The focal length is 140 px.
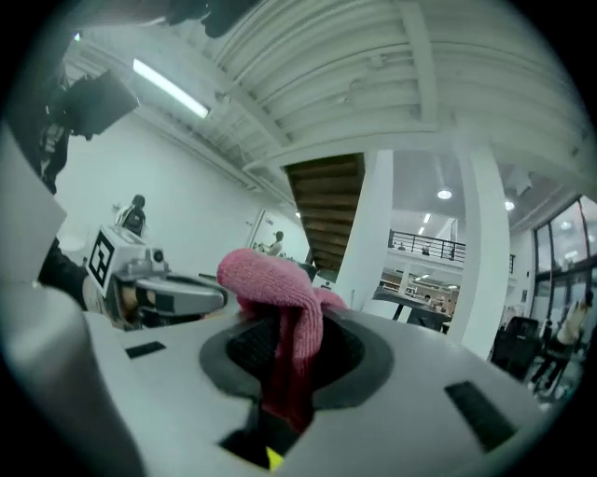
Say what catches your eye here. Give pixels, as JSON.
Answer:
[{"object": "cloth", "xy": [281, 307]}]

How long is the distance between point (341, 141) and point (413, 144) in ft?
2.316

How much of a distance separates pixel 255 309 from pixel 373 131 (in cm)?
156.2

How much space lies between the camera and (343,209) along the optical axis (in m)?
2.220

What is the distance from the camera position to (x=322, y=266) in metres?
3.234

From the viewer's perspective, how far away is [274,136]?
1620 millimetres

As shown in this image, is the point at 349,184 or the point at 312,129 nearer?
the point at 312,129

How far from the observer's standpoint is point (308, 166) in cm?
203.1

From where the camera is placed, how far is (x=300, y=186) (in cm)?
242.6

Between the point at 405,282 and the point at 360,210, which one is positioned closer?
the point at 360,210

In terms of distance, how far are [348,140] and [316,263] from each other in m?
2.663

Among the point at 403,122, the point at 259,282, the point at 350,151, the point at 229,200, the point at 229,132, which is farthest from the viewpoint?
the point at 229,200

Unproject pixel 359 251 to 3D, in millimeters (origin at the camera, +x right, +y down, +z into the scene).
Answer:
(532, 129, 1127)

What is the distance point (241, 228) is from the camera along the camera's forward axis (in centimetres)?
327.6

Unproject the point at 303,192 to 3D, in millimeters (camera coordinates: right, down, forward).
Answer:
(125, -802, 2517)

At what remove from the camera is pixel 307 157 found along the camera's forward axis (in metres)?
1.711

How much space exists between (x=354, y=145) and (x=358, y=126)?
205 millimetres

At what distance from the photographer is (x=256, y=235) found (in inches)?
140.66
